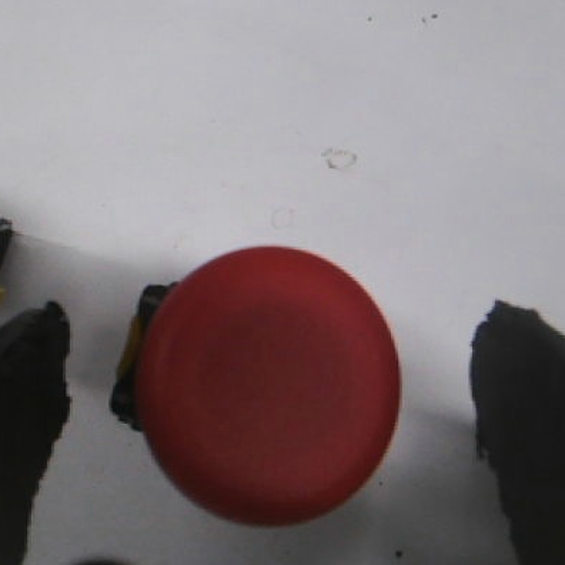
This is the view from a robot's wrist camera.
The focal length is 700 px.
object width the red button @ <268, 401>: 4 centimeters.
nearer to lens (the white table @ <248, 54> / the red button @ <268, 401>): The red button.
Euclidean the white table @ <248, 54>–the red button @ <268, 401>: 12 centimeters.
